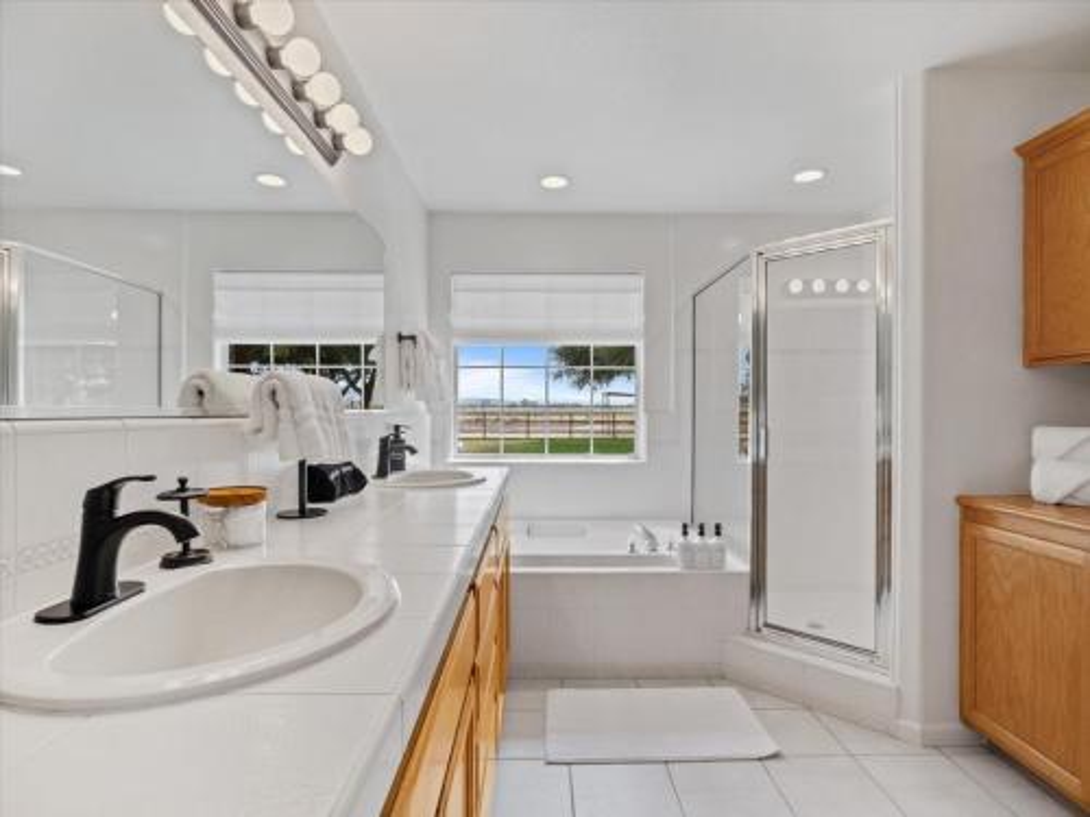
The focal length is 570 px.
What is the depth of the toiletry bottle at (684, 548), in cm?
257.8
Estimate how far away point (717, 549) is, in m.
2.566
